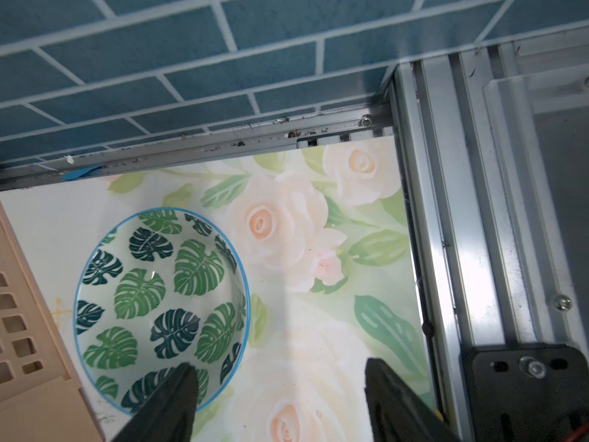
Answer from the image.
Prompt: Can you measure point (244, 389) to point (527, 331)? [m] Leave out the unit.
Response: 0.202

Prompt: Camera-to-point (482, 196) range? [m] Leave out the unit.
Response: 0.204

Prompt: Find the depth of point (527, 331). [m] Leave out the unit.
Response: 0.178

